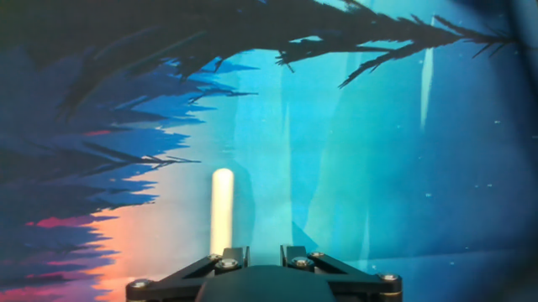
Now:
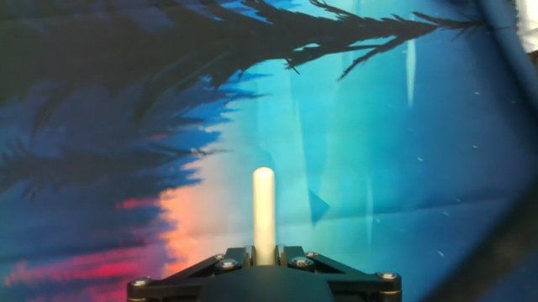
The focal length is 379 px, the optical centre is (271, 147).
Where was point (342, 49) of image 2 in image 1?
[349, 48]
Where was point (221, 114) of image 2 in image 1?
[188, 112]
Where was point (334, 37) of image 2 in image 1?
[340, 32]
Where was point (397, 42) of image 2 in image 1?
[413, 49]
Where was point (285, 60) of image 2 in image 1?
[278, 53]
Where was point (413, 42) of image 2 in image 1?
[431, 52]
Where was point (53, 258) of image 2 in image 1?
out of view
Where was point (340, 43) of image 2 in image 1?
[348, 40]
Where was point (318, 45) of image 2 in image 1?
[320, 39]
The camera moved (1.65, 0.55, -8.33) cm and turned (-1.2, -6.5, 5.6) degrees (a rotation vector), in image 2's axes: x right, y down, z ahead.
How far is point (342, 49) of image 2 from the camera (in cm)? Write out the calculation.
In image 1: (349, 48)
Lens distortion: small
Corrected for the turn = (349, 48) rotated by (1.2, 6.5, -5.6) degrees = (385, 27)
Parallax in x = 385 − 342 = 43 px
Pixels from centre = 385 − 271 = 114 px
Depth = (focal length × move right − pixels from centre × move ahead) / parallax = (379 × 1.65 − 114 × (-8.33)) / 43 = (625.35 − (-949.62)) / 43 = 1574.97 / 43 = 36.6 cm
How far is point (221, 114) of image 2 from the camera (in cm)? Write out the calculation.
In image 1: (188, 112)
Lens distortion: small
Corrected for the turn = (188, 112) rotated by (1.2, 6.5, -5.6) degrees = (229, 111)
Parallax in x = 229 − 221 = 8 px, too small to triangulate
Estimated depth ≈ 35.7 cm
